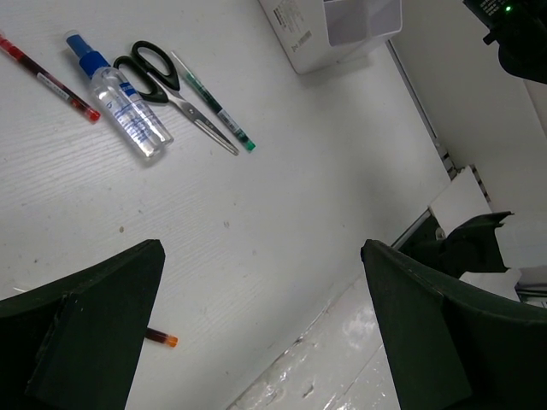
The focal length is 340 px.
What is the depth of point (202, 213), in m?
0.360
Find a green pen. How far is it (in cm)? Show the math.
Location: (186, 74)
Edge pixels: (178, 64), (253, 148)
Span in pixels = √((253 − 178)² + (148 − 64)²) = 113 px
Physical span ≈ 12.6 cm
Depth = focal length × physical span ÷ span in pixels = 340 × 12.6 ÷ 113 = 37.9 cm
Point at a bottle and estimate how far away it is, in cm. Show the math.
Location: (145, 131)
Edge pixels: (100, 103), (128, 81)
Span in pixels = √((128 − 100)² + (103 − 81)²) = 36 px
Physical span ≈ 3.4 cm
Depth = focal length × physical span ÷ span in pixels = 340 × 3.4 ÷ 36 = 32.1 cm
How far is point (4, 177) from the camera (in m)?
0.272
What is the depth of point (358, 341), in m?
0.439
